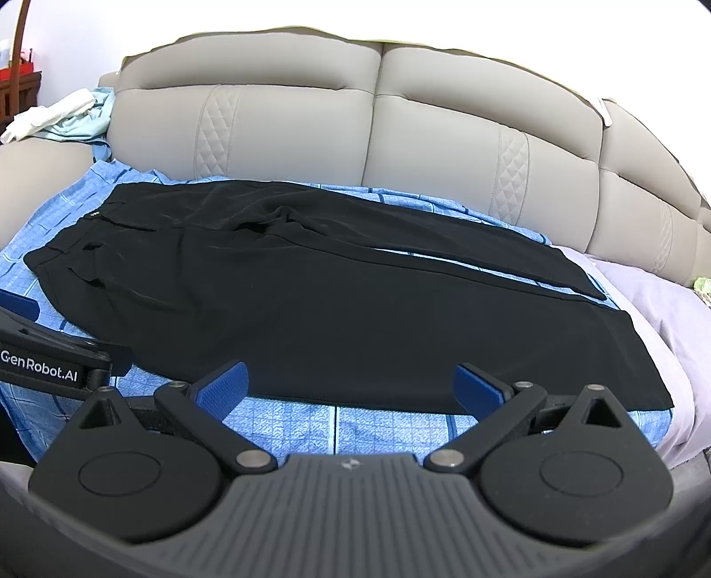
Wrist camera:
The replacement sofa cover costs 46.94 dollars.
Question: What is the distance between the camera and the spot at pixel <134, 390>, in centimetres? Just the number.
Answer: 23.8

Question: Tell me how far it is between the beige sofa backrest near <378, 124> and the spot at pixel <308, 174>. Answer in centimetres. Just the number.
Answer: 18.9

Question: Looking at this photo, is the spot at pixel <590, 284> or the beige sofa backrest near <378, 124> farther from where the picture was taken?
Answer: beige sofa backrest near <378, 124>

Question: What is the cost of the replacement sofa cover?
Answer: The replacement sofa cover costs 46.94 dollars.

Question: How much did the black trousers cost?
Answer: The photo doesn't show what the black trousers cost, so I can't tell.

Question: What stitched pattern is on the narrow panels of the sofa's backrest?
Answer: The narrow panels have a quilted diamond pattern.

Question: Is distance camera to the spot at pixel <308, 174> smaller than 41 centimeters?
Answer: No

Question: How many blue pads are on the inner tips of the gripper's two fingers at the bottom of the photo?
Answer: There are two blue pads, one on each finger.

